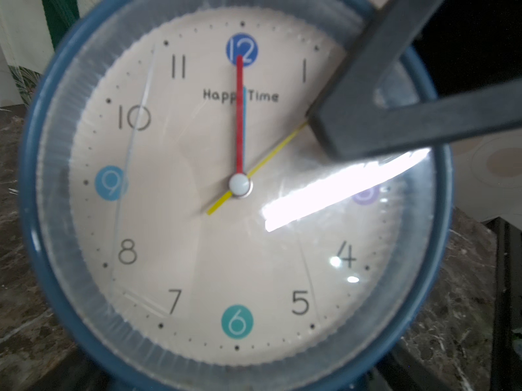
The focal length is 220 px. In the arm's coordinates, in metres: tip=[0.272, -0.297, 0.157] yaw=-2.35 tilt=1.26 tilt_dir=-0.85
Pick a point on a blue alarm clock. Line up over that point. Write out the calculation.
Blue alarm clock: pixel (237, 189)
Going straight down, the gripper lands at: (239, 319)
Gap right in the image: about -0.012 m
Gap up in the image: about 0.021 m
Image right, in the arm's axes = (cos(yaw), sin(yaw)) = (cos(-2.35), sin(-2.35)) = (-0.703, -0.711)
Image up, in the arm's axes = (-sin(yaw), cos(yaw)) = (0.711, -0.703)
Move = gap right * image right + gap up * image up = -0.012 * (-0.703, -0.711) + 0.021 * (0.711, -0.703) = (0.023, -0.006) m
Goal = tip + move = (0.272, -0.297) + (0.023, -0.006) = (0.295, -0.303) m
Distance to move = sqrt(0.023^2 + (-0.006)^2) = 0.024 m
Already lined up (within 0.02 m)? 0.024 >= 0.02, so no
